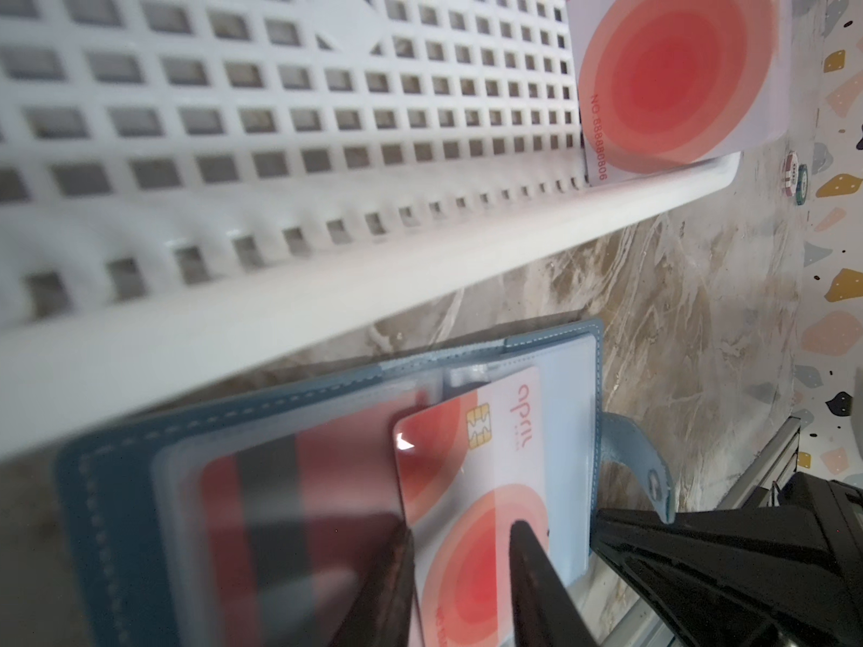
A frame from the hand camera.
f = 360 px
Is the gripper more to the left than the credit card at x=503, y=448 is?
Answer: Yes.
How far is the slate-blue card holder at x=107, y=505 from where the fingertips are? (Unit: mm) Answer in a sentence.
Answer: Distance from the claw tips to the slate-blue card holder at x=107, y=505 is estimated at 72 mm.
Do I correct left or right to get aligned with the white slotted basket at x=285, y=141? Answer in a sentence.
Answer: With respect to the fingers, the white slotted basket at x=285, y=141 is located on the left.
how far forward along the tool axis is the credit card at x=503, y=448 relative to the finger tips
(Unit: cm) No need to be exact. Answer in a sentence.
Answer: The along-axis distance from the fingertips to the credit card at x=503, y=448 works out to 3 cm.
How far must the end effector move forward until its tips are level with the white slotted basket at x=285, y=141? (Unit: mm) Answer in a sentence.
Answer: The forward offset of the white slotted basket at x=285, y=141 from the gripper's fingertips along the gripper's axis is 24 mm.
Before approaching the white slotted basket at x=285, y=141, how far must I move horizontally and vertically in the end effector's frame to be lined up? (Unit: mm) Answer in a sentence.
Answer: The in-plane displacement from the gripper axis to the white slotted basket at x=285, y=141 amounts to 36 mm left and 88 mm up.
